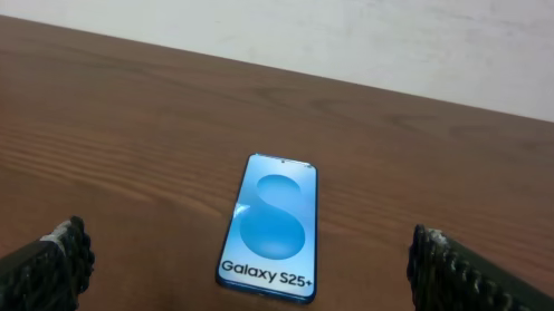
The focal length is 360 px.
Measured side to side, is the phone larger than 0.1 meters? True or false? False
